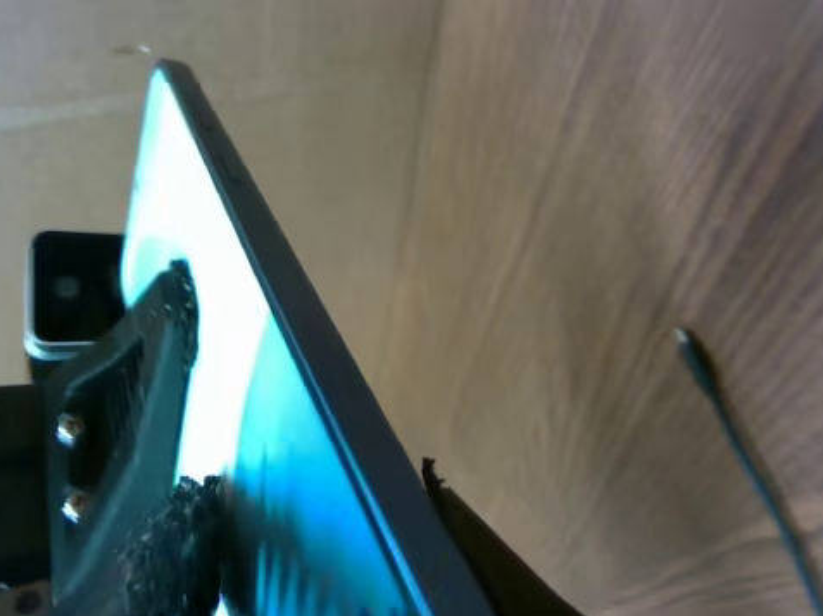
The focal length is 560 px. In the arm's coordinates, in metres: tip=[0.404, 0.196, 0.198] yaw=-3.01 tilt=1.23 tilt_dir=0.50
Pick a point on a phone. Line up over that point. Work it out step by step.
Phone: pixel (270, 397)
Spot straight below the gripper: right of the image
Offset right in the image ≈ -0.009 m
Offset up in the image ≈ 0.024 m
Image right, in the arm's axes = (cos(yaw), sin(yaw)) = (cos(-3.01), sin(-3.01)) = (-0.991, -0.131)
Image up, in the arm's axes = (-sin(yaw), cos(yaw)) = (0.131, -0.991)
Move = offset right × image right + offset up × image up = -0.009 × (-0.991, -0.131) + 0.024 × (0.131, -0.991) = (0.012, -0.023) m
New position = tip + move = (0.404, 0.196) + (0.012, -0.023) = (0.416, 0.173) m
Distance to move = √(0.012² + (-0.023)²) = 0.026 m
Lined up to begin with (within 0.02 m)? 0.026 ≥ 0.02, so no
